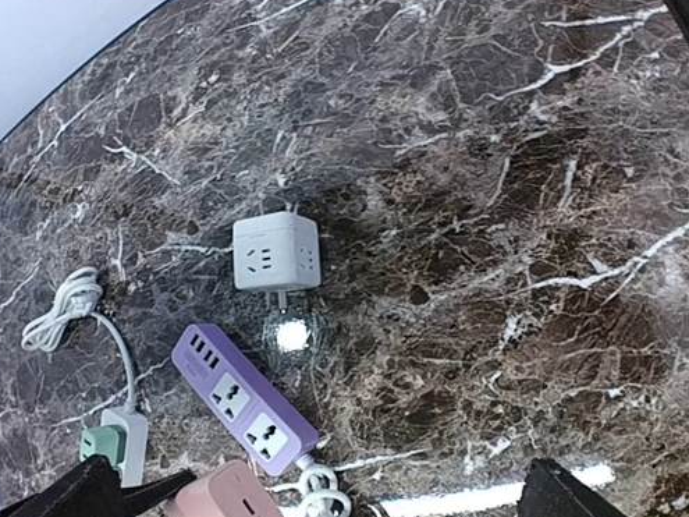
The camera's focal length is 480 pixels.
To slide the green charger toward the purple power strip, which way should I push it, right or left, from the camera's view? right
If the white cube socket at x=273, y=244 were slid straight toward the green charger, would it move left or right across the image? left
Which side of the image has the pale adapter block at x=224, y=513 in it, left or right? left
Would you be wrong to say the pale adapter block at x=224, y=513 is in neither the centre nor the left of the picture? yes
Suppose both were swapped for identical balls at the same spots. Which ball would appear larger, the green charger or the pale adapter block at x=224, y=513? the pale adapter block
